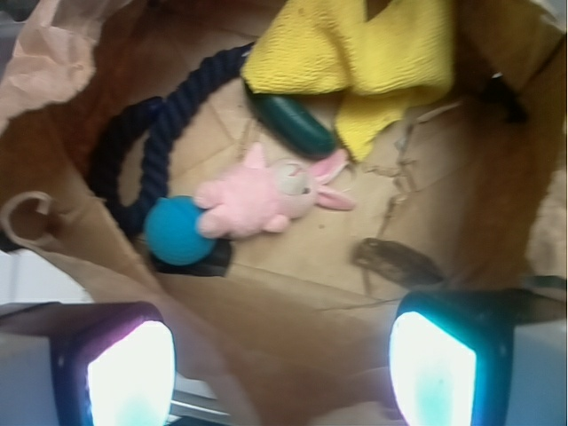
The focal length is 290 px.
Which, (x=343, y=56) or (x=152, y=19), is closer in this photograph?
(x=343, y=56)

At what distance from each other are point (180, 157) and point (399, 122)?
155mm

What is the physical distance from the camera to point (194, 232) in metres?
0.168

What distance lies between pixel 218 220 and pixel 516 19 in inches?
6.77

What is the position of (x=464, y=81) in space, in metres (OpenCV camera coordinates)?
(0.135, -0.095, 0.192)

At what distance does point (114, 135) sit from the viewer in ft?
0.633

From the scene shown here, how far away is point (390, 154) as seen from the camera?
0.668 ft

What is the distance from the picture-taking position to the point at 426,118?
194 mm

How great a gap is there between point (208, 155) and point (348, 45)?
109mm

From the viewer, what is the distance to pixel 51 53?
98 mm

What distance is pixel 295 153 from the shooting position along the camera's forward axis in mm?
202

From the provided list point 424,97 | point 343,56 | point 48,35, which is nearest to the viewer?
point 48,35

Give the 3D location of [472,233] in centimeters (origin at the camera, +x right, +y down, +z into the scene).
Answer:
(14.3, 1.2, 20.0)

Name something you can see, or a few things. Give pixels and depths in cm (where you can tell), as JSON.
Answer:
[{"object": "wood chip", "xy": [397, 262], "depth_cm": 18.9}, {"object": "blue ball", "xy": [178, 230], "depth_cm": 16.5}, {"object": "yellow cloth", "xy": [373, 45], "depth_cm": 14.8}, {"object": "green cylinder", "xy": [293, 122], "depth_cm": 17.9}, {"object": "pink bunny", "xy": [267, 195], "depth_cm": 16.9}, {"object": "bag", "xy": [293, 303]}]

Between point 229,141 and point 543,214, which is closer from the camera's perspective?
point 543,214

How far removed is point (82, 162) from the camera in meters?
0.187

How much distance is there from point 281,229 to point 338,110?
0.299ft

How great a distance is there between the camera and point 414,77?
149mm
